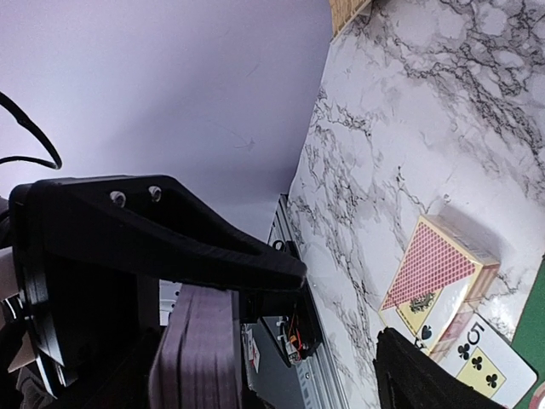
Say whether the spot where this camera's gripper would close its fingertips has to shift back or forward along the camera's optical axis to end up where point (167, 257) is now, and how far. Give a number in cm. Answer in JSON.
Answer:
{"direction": "back", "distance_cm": 1.9}

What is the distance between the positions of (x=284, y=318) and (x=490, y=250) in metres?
0.40

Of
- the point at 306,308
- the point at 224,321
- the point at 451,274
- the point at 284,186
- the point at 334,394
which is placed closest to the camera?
the point at 224,321

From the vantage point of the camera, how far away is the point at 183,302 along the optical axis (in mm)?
66

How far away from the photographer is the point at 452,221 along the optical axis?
17.3 centimetres

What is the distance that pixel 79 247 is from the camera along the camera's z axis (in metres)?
0.07

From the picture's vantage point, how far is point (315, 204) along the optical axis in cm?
42.1

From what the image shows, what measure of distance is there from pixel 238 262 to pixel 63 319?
0.226ft

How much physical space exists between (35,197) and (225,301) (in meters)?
0.07

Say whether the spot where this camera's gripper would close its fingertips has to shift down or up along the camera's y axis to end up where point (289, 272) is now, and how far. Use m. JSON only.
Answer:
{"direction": "up", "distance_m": 0.032}

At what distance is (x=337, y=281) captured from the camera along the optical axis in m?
0.33

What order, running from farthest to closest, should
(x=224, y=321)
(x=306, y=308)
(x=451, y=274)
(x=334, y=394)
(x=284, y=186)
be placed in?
(x=284, y=186) → (x=306, y=308) → (x=334, y=394) → (x=451, y=274) → (x=224, y=321)

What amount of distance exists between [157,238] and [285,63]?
44.1 cm

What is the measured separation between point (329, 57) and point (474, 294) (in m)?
0.37

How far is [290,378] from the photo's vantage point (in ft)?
1.43

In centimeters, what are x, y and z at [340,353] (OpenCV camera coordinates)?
(8.6, 17.4, 30.0)

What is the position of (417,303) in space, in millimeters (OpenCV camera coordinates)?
(103, 69, 173)

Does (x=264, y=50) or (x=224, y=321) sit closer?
(x=224, y=321)

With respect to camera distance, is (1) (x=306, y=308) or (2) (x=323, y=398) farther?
(1) (x=306, y=308)

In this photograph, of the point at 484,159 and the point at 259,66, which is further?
the point at 259,66

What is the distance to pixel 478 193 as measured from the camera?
6.00 inches

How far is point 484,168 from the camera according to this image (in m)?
0.15

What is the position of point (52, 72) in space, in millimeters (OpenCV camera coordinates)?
(-367, -223, 379)

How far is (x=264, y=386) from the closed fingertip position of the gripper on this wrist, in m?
0.61

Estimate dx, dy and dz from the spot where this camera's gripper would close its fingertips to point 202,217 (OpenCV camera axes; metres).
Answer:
(-0.025, -0.046, 0.017)

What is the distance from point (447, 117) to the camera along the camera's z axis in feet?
0.59

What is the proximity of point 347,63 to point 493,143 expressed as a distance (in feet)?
0.81
